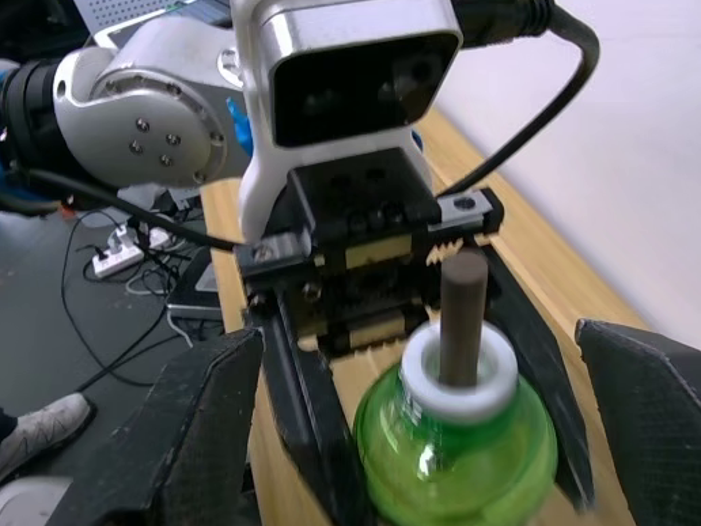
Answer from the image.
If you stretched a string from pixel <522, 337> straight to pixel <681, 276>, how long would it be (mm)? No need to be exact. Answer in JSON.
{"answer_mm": 248}

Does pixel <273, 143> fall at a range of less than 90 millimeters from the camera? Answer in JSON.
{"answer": false}

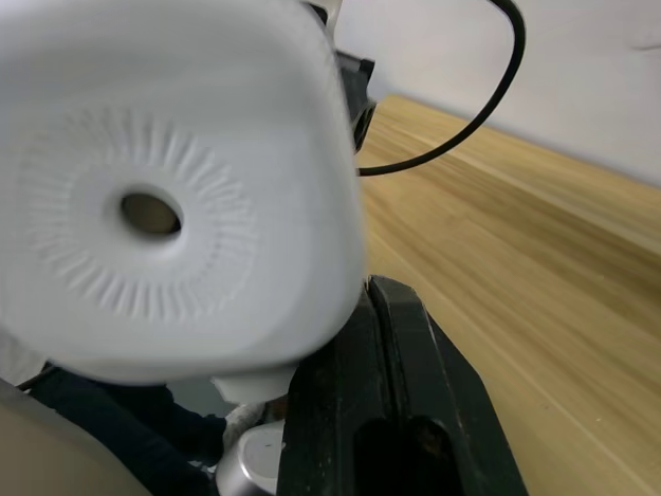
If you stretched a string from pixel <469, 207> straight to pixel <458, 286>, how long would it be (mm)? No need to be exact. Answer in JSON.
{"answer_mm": 100}

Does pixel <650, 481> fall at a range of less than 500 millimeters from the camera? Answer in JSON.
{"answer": true}

